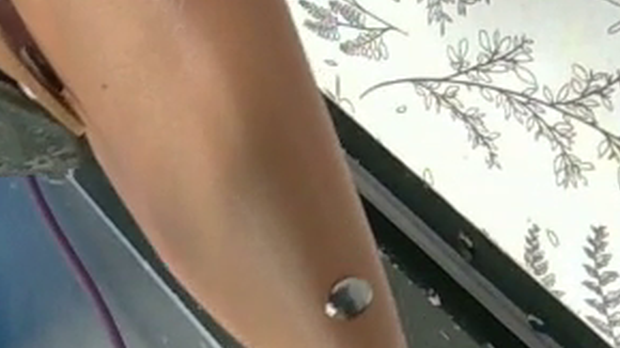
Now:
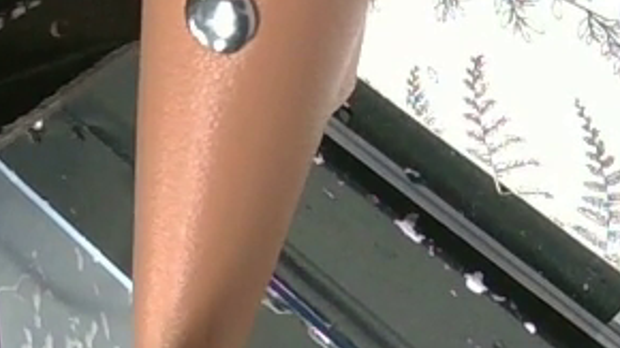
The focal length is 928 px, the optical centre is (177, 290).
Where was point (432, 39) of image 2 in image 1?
[553, 203]
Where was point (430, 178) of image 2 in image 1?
[553, 330]
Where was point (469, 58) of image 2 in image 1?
[590, 227]
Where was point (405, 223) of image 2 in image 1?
out of view
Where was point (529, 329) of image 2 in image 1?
out of view
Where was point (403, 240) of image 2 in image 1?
out of view
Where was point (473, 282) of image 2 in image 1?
out of view
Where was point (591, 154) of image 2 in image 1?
out of view
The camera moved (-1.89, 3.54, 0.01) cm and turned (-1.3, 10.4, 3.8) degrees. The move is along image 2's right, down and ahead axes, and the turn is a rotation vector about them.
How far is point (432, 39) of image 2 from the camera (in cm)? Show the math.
In image 1: (553, 203)
Lens distortion: small
Without the rotation = (553, 203) rotated by (1.3, -10.4, -3.8) degrees = (362, 169)
Parallax in y = 169 − 39 = 130 px
Pixels from centre = 169 − 290 = -121 px
Depth = (focal length × move down − pixels from centre × move ahead) / parallax = (928 × 3.54 − (-121) × 0.01) / 130 = (3285.12 − (-1.21)) / 130 = 3286.33 / 130 = 25.3 cm
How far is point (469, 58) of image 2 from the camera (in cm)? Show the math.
In image 1: (590, 227)
Lens distortion: small
Without the rotation = (590, 227) rotated by (1.3, -10.4, -3.8) degrees = (397, 190)
Parallax in y = 190 − 58 = 132 px
Pixels from centre = 190 − 290 = -100 px
Depth = (focal length × move down − pixels from centre × move ahead) / parallax = (928 × 3.54 − (-100) × 0.01) / 132 = (3285.12 − (-1)) / 132 = 3286.12 / 132 = 24.9 cm
